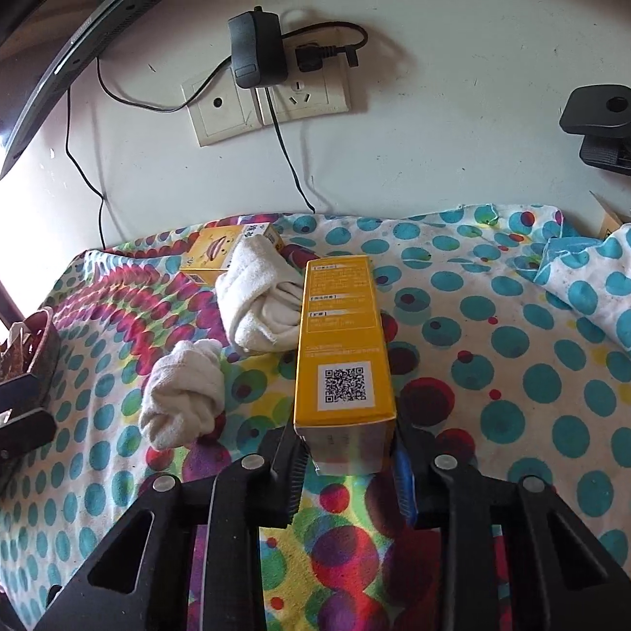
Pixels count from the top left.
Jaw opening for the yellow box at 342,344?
1 inch
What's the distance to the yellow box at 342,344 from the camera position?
4 inches
